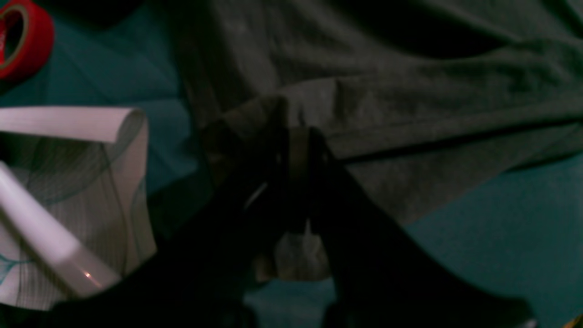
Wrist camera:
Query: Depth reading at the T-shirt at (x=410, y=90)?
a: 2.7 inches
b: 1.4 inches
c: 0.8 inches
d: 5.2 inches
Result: d
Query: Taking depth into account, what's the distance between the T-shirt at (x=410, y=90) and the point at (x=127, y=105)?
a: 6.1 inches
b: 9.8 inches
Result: a
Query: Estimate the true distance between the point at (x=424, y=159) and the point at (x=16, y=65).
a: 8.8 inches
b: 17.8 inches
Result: a
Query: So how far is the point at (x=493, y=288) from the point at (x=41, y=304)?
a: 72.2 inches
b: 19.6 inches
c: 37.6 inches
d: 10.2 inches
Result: d
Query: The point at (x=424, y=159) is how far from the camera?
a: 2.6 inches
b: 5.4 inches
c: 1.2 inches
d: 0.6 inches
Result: b
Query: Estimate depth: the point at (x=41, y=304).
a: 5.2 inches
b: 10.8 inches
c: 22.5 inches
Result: a
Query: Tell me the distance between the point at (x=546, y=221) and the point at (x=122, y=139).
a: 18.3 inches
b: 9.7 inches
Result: b
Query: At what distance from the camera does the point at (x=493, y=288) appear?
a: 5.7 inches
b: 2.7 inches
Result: a
